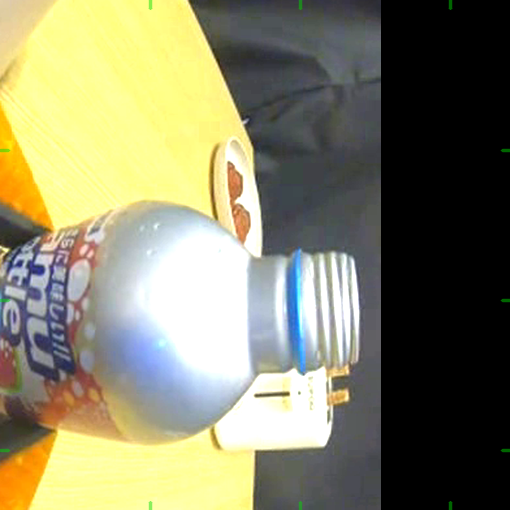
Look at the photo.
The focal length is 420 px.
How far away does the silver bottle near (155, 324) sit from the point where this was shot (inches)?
3.6 inches
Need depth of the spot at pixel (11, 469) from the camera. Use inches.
4.0 inches
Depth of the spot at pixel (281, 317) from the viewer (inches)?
3.7 inches
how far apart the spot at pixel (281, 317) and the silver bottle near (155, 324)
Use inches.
1.3 inches
